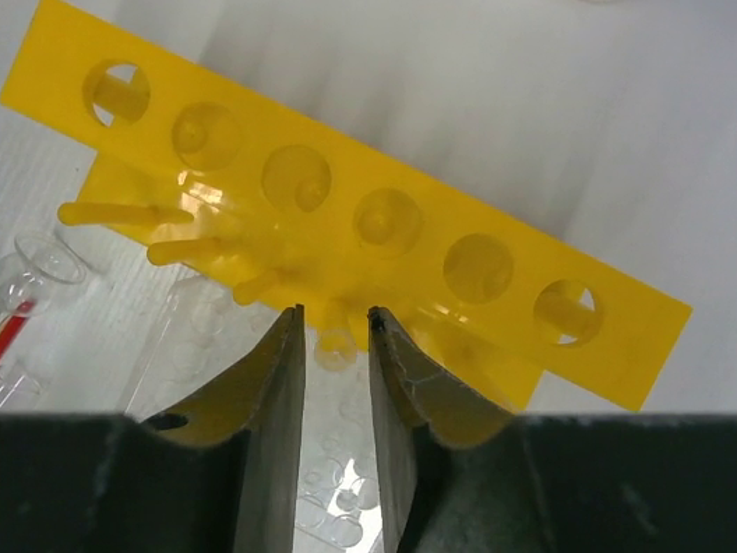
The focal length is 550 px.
How far does the point at [42, 253] sit from the point at [732, 57]? I need it in cm.
Answer: 34.3 cm
Tell me how much more distant the point at [366, 532] is than the point at [169, 55]. I need it in cm.
Answer: 10.8 cm
What's the range from the camera to the point at [218, 299]? I need it in cm.
Answer: 26.1 cm
Report the depth value at the point at [42, 253]. I need it in cm.
Answer: 25.5 cm
camera to the point at [732, 57] distance pls
I need it in cm.
Answer: 26.0 cm
Depth of the point at [578, 193] from the viewer? I need it in cm.
Answer: 26.3 cm
distance the point at [218, 299] and the point at [637, 28]
I need it in cm.
Answer: 23.8 cm
